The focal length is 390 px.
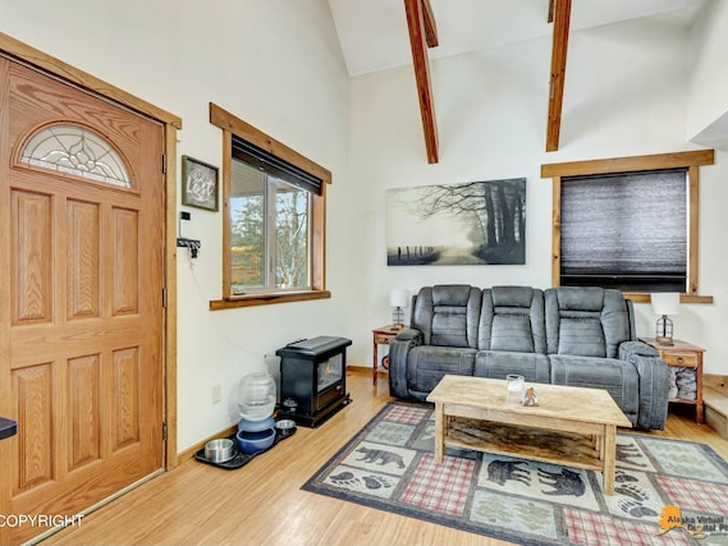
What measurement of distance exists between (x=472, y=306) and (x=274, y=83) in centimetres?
287

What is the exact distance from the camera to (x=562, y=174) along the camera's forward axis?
430cm

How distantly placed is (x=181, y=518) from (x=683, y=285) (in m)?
4.67

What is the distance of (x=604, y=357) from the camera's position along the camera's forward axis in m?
3.65

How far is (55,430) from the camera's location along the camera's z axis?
1822 millimetres

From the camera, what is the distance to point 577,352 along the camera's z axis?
12.1 feet

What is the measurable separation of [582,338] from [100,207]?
393 centimetres

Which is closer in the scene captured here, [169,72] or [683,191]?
[169,72]

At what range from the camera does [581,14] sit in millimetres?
4155

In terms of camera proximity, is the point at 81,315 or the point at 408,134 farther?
the point at 408,134

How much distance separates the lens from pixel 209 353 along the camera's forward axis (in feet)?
8.97

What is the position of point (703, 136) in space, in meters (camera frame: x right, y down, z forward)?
(3.16, -1.28, 3.77)

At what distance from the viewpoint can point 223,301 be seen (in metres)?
2.85

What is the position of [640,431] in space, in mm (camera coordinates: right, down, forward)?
(2171, 1247, 3164)

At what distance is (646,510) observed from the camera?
209 centimetres

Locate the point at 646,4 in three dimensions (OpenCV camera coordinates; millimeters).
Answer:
(2798, -2665, 3985)

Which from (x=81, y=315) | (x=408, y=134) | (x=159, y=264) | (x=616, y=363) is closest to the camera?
(x=81, y=315)

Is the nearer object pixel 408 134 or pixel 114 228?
pixel 114 228

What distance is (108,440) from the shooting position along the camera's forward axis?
206 centimetres

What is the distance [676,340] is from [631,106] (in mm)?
2377

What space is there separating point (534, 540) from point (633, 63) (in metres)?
4.52

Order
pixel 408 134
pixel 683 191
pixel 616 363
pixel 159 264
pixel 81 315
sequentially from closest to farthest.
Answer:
1. pixel 81 315
2. pixel 159 264
3. pixel 616 363
4. pixel 683 191
5. pixel 408 134

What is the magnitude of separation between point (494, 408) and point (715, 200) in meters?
3.33
